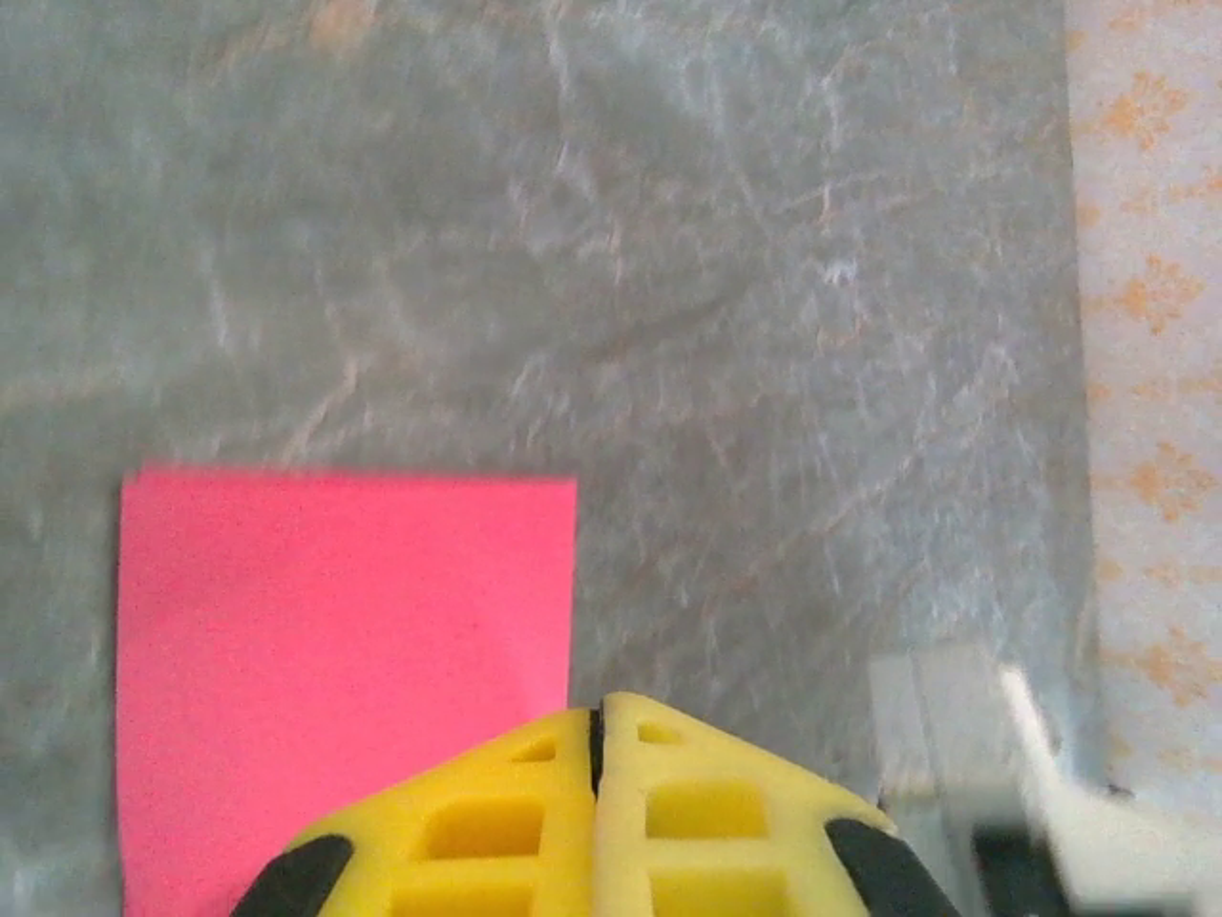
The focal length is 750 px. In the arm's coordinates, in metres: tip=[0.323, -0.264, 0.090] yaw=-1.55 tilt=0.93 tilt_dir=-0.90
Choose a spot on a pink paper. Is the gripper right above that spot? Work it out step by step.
Pink paper: at (329, 631)
Going straight down, the gripper lands at: (326, 655)
Offset right in the picture ≈ 0.000 m
Offset up in the picture ≈ 0.005 m
Picture right, in the arm's axes = (cos(yaw), sin(yaw)) = (cos(-1.55), sin(-1.55)) = (0.021, -1.000)
Picture up, in the arm's axes = (-sin(yaw), cos(yaw)) = (1.000, 0.021)
Move = offset right × picture right + offset up × picture up = 0.000 × (0.021, -1.000) + 0.005 × (1.000, 0.021) = (0.005, 0.000) m
Target = tip + move = (0.323, -0.264) + (0.005, 0.000) = (0.328, -0.264) m
Distance to move = √(0.005² + 0.000²) = 0.005 m
Lined up (within 0.02 m)? 0.005 < 0.02, so yes
